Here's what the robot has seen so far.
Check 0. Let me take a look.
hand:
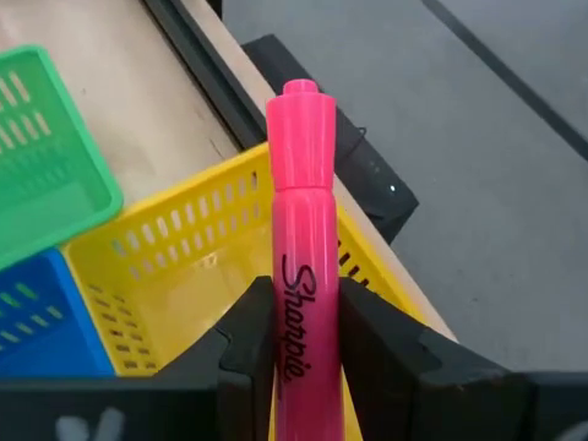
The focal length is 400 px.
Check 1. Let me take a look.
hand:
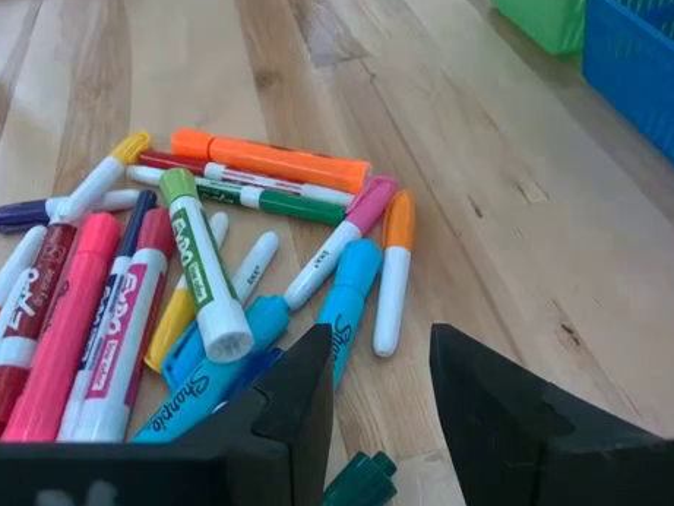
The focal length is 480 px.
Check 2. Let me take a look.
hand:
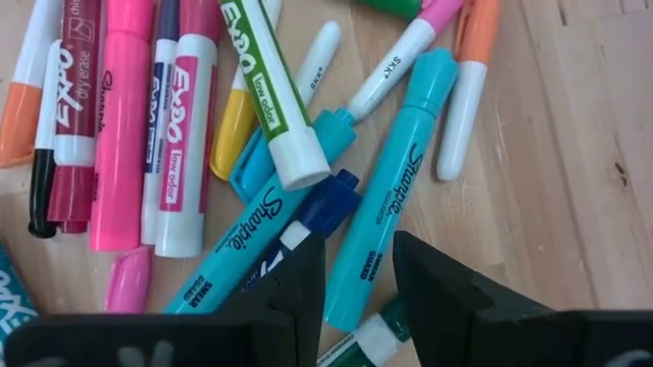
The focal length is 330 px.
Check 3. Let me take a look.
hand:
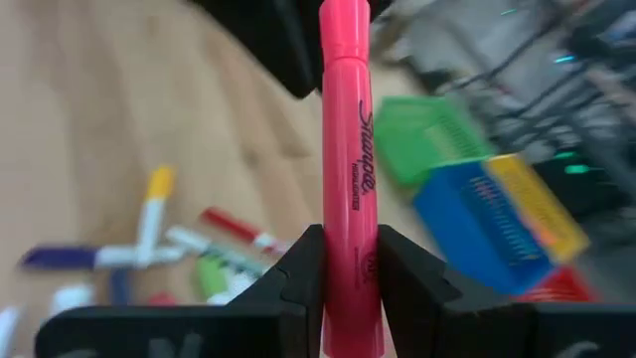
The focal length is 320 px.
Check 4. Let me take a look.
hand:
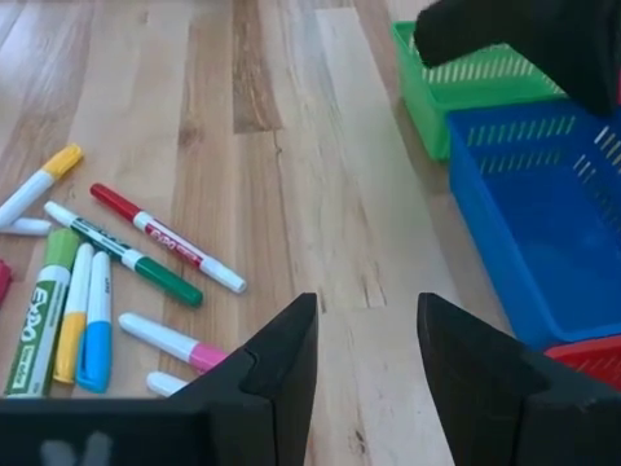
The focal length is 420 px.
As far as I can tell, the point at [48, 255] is 25.9 cm from the camera.
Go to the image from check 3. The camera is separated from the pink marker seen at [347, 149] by 9.9 cm.
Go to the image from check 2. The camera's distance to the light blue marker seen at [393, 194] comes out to 13.1 cm.
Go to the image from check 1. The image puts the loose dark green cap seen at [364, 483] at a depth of 15.6 cm.
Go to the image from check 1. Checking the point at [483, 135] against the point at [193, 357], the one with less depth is the point at [193, 357].
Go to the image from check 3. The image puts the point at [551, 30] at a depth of 287.1 cm.
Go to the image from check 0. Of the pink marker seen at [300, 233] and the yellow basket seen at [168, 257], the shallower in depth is the pink marker.
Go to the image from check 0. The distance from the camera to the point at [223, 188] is 18.6 cm.
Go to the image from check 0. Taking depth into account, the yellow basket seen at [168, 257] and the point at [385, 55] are 153.5 cm apart.
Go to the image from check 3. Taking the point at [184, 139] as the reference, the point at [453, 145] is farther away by 18.4 cm.
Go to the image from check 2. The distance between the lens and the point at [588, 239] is 14.3 cm.
